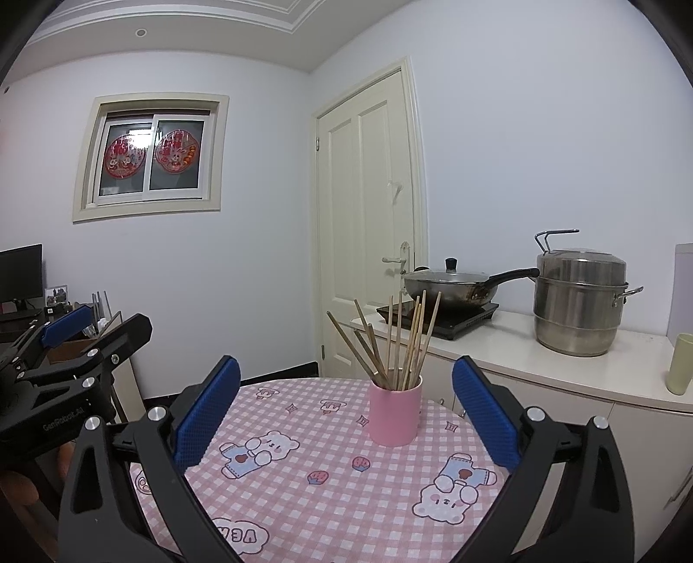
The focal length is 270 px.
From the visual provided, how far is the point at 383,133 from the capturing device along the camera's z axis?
130.0 centimetres

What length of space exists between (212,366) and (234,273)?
653mm

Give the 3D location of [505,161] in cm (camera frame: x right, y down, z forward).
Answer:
(61.3, -46.4, 81.4)

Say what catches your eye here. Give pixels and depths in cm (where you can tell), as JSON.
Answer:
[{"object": "pink cup", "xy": [395, 414], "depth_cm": 35.1}, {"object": "steel steamer pot", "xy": [578, 303]}, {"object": "cream door", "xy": [368, 225], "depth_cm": 147.1}, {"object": "counter", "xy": [520, 360], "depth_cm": 47.7}, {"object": "round table", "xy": [329, 498], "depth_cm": 25.7}, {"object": "chopsticks", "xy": [396, 342]}]

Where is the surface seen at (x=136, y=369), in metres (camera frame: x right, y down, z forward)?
(-1.328, 0.551, 1.260)

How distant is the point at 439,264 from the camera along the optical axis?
3.700ft

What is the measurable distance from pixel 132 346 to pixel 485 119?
122.0 centimetres

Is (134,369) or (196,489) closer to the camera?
(196,489)

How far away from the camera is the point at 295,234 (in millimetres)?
1880

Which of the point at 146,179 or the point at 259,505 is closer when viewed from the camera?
the point at 259,505

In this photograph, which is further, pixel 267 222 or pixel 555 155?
pixel 267 222

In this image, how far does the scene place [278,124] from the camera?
5.604 feet

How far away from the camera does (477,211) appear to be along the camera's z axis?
3.122 ft

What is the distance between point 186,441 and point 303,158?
206.2 cm

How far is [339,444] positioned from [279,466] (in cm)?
10.5

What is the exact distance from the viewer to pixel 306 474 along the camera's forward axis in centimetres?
30.2

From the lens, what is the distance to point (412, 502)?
0.791ft

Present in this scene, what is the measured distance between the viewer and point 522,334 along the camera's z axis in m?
0.63
